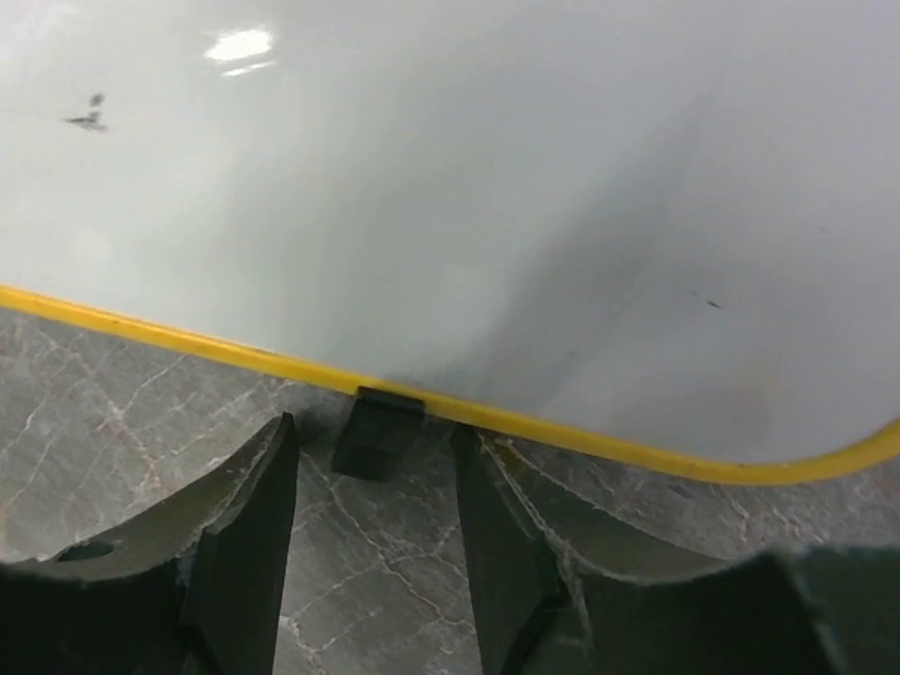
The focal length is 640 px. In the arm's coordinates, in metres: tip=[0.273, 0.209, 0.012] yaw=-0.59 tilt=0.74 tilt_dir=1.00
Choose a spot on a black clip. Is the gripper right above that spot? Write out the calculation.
Black clip: at (376, 431)
Going straight down, the gripper lands at: (376, 429)
Gap right in the image ≈ -0.001 m
Gap up in the image ≈ 0.001 m
Image right, in the arm's axes = (cos(yaw), sin(yaw)) = (cos(-0.59), sin(-0.59)) = (0.831, -0.556)
Image up, in the arm's axes = (-sin(yaw), cos(yaw)) = (0.556, 0.831)
Move = gap right × image right + gap up × image up = -0.001 × (0.831, -0.556) + 0.001 × (0.556, 0.831) = (0.000, 0.001) m
Target = tip + move = (0.273, 0.209) + (0.000, 0.001) = (0.273, 0.210) m
Length of the move = √(0.000² + 0.001²) = 0.001 m
Lined up (within 0.02 m)? 0.001 < 0.02, so yes
